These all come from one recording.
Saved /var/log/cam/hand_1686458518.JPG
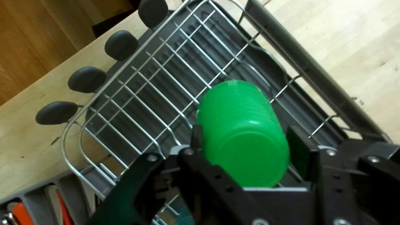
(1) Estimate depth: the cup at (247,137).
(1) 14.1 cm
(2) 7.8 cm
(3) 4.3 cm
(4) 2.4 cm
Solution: (1) 14.1 cm
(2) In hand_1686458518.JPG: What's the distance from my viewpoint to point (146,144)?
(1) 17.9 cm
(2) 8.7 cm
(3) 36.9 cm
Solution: (3) 36.9 cm
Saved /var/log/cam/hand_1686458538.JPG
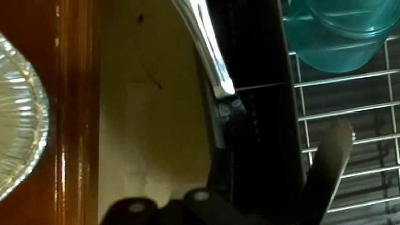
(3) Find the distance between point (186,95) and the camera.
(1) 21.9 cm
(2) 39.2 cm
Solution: (2) 39.2 cm
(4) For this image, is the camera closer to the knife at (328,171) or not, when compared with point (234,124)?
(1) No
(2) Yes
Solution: (2) Yes
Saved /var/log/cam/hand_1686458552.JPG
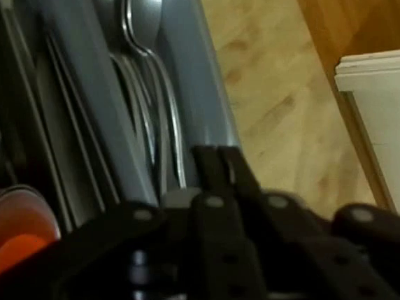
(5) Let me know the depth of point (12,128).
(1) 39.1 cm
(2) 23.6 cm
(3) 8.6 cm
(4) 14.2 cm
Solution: (2) 23.6 cm
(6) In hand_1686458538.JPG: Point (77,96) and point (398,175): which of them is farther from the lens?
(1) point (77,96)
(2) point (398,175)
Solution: (2) point (398,175)
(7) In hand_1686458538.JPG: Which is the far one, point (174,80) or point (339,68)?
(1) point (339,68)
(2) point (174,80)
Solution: (2) point (174,80)
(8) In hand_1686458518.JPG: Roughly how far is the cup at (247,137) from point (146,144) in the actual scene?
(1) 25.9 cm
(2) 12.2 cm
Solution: (1) 25.9 cm
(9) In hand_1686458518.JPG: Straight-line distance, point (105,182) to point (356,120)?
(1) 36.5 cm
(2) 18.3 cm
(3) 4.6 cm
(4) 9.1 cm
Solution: (1) 36.5 cm
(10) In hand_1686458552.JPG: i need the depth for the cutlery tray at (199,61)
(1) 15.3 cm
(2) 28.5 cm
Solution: (2) 28.5 cm
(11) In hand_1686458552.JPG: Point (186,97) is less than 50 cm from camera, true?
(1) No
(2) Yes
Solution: (2) Yes
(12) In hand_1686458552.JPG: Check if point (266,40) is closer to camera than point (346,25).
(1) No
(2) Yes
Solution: (2) Yes
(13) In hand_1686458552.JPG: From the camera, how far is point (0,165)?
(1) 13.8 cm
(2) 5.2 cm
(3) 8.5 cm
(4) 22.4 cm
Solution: (4) 22.4 cm
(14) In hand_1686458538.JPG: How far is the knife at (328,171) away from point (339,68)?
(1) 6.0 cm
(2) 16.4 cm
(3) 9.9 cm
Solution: (2) 16.4 cm
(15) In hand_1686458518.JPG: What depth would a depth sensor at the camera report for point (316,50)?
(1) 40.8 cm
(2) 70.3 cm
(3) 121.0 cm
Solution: (1) 40.8 cm
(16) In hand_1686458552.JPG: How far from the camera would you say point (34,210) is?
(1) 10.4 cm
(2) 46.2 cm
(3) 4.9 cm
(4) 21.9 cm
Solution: (4) 21.9 cm
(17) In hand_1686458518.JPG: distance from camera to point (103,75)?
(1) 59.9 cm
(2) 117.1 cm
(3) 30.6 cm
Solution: (3) 30.6 cm
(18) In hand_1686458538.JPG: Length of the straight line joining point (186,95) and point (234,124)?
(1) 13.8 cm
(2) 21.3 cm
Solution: (1) 13.8 cm
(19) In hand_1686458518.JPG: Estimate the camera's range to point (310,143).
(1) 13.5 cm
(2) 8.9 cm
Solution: (1) 13.5 cm
